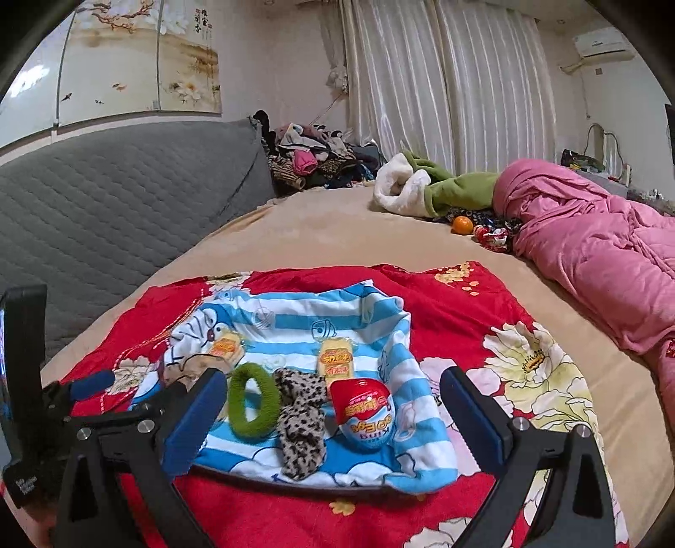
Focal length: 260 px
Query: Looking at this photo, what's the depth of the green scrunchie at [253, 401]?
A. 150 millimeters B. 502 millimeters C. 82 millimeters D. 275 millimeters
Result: D. 275 millimeters
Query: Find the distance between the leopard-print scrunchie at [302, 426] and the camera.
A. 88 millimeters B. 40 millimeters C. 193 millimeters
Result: C. 193 millimeters
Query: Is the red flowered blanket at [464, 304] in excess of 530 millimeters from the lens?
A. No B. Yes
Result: A. No
